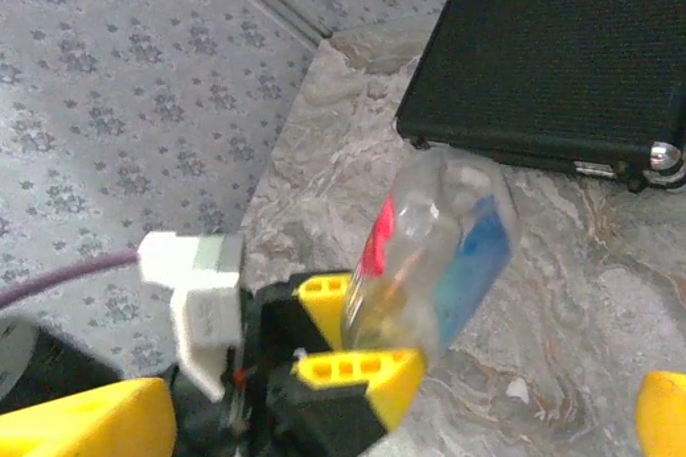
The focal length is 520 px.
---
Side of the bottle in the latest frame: right.
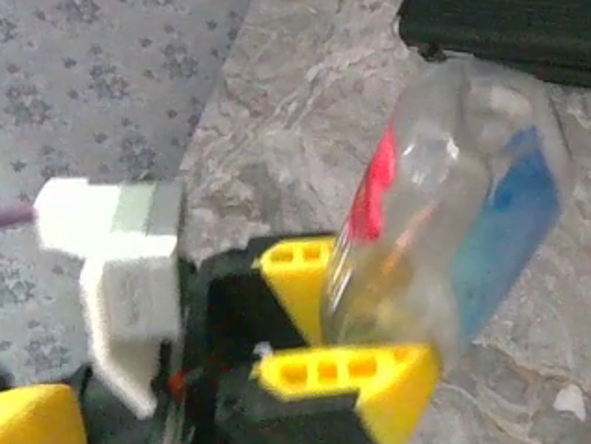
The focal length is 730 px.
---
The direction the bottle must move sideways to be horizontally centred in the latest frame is left.
